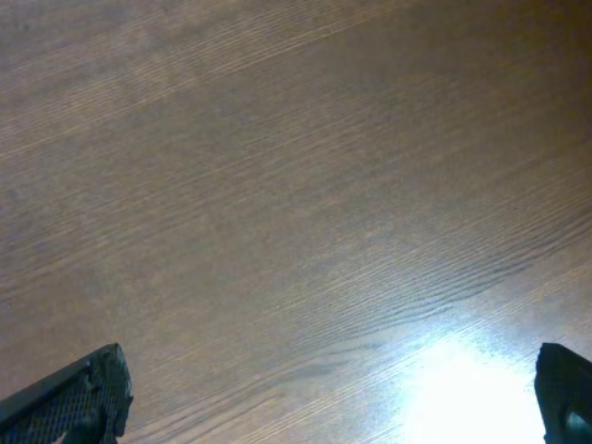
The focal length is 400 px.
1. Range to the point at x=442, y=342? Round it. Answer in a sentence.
In camera coordinates, the point at x=442, y=342 has a depth of 14 in.
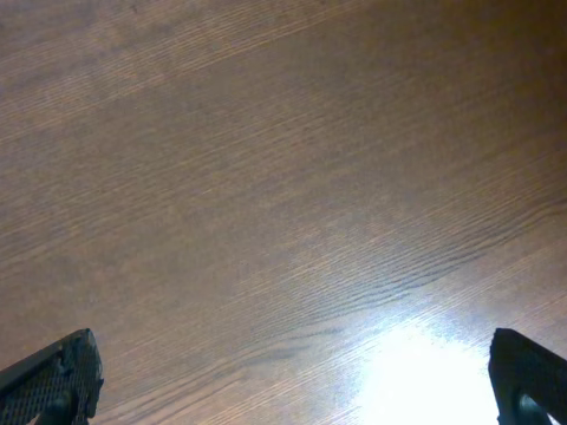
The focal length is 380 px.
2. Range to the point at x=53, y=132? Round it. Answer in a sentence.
In camera coordinates, the point at x=53, y=132 has a depth of 13 in.
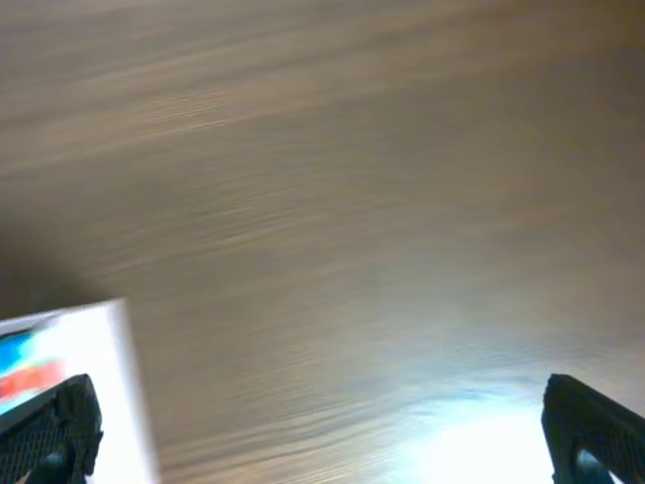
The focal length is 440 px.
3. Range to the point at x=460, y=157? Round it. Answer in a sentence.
In camera coordinates, the point at x=460, y=157 has a depth of 15 in.
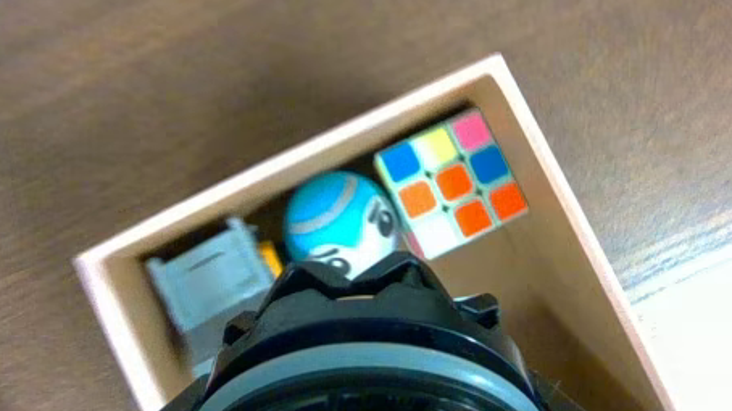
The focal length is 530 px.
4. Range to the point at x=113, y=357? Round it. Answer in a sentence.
In camera coordinates, the point at x=113, y=357 has a depth of 12 in.
